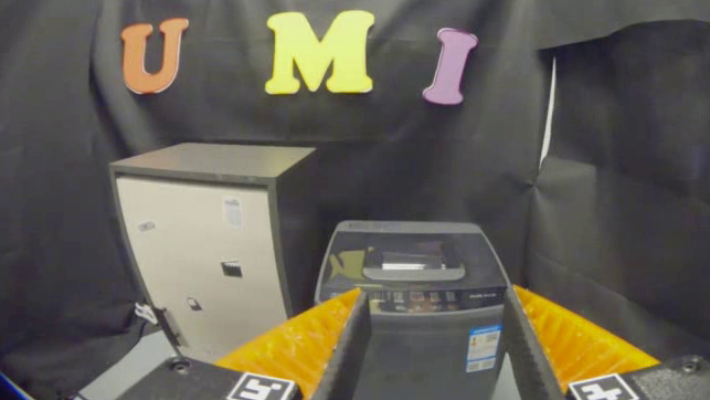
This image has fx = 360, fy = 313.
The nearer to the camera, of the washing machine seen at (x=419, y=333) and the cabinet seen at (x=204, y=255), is the washing machine.
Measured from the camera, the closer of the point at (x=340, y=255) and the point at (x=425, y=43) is the point at (x=340, y=255).
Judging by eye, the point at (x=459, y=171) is 120.9 centimetres from the camera.
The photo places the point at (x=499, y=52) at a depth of 103.9 centimetres.
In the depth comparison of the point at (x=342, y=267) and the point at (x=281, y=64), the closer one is the point at (x=342, y=267).
